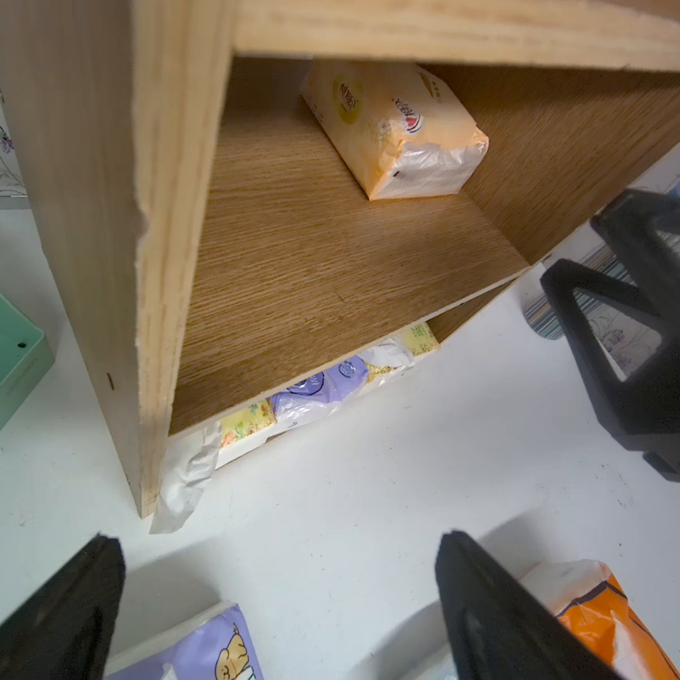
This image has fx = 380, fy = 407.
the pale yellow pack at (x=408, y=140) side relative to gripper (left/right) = Right
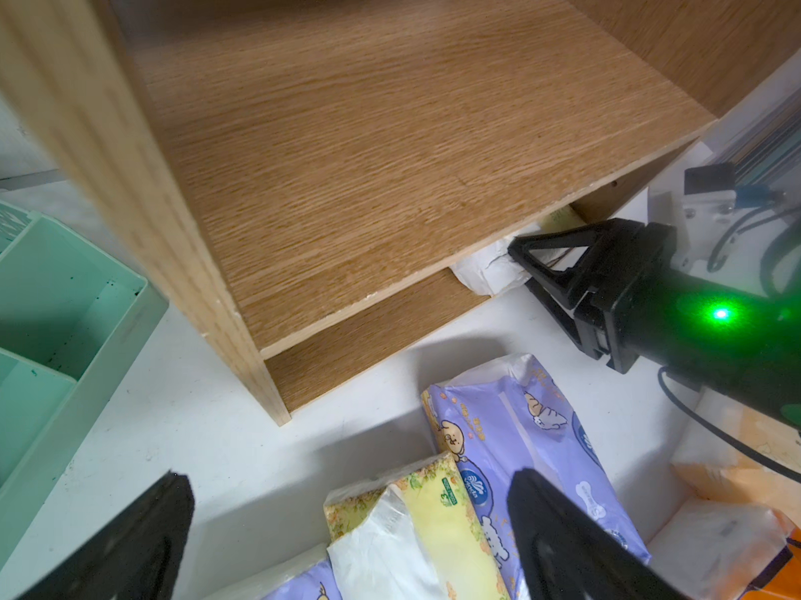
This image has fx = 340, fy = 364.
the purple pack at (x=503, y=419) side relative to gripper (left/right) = Right
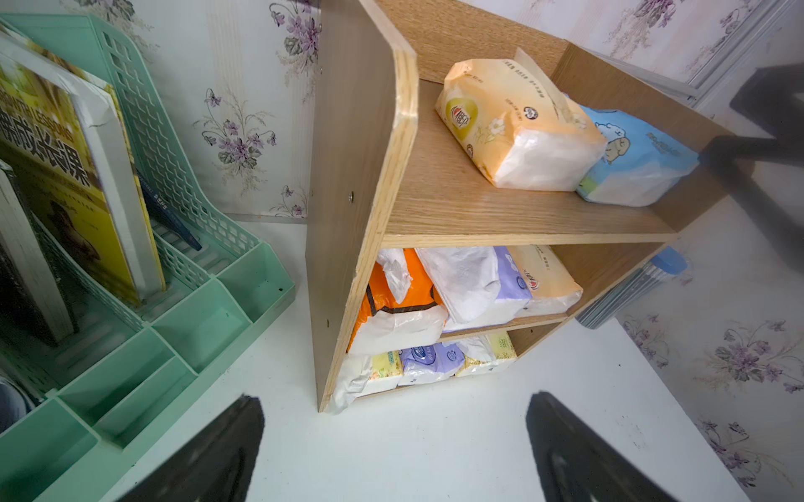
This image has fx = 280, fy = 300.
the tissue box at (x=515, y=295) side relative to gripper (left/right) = Right
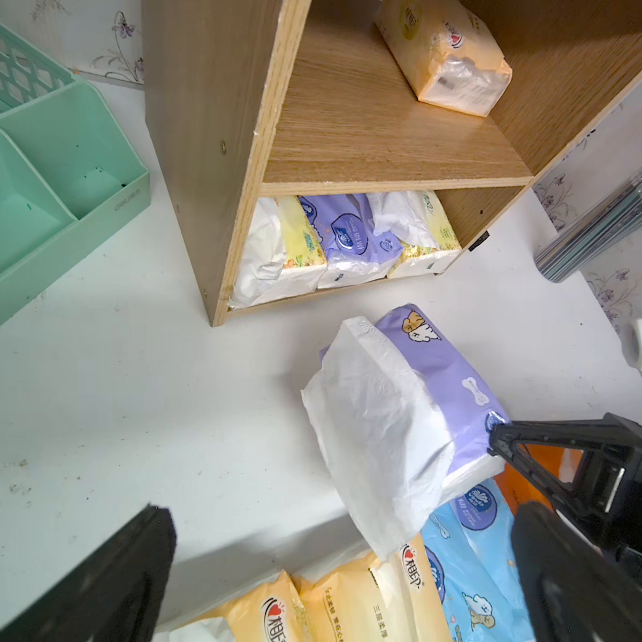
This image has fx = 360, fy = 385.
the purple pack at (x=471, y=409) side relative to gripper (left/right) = Right
